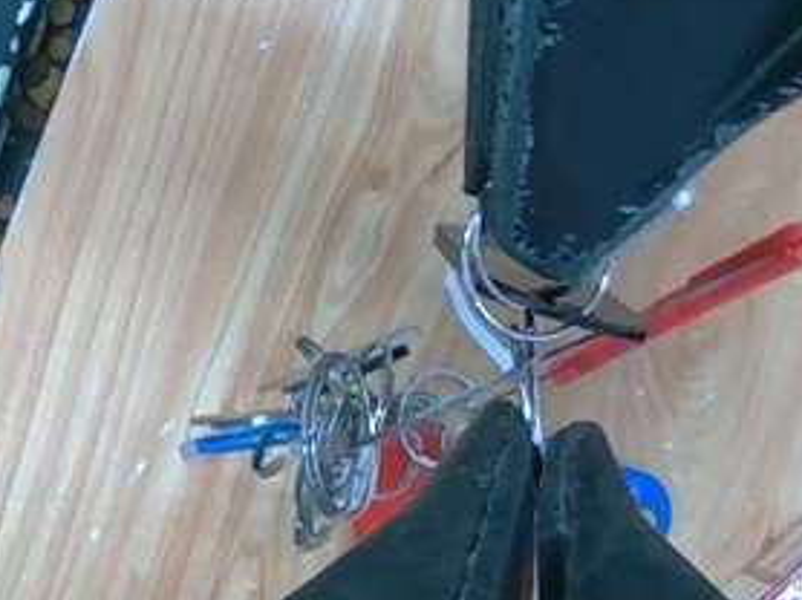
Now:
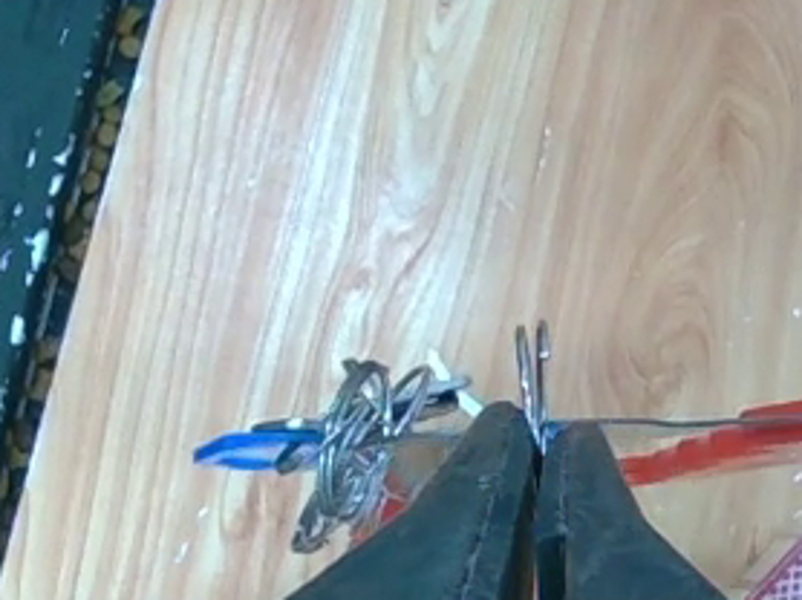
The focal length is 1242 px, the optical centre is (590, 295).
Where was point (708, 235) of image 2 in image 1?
[770, 180]
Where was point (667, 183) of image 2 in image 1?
hidden
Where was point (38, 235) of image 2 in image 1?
out of view
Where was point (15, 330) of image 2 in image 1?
out of view
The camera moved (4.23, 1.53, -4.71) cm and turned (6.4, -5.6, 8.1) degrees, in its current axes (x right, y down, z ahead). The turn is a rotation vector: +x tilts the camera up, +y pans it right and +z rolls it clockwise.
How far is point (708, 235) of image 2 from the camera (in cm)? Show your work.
Same point in image 1: (770, 180)
Lens distortion: small
Without the rotation = (770, 180) rotated by (-6.4, 5.6, -8.1) degrees = (886, 285)
Parallax in x = 886 - 708 = 178 px
Pixels from centre = 886 - 590 = 296 px
Depth = (focal length * move right - pixels from centre * move ahead) / parallax = (1242 * 4.23 - 296 * (-4.71)) / 178 = (5253.66 - (-1394.16)) / 178 = 6647.82 / 178 = 37.3 cm
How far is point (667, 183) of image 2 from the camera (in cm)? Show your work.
Same point in image 1: hidden, so can't triangulate
Depth by eye ~ 37.4 cm
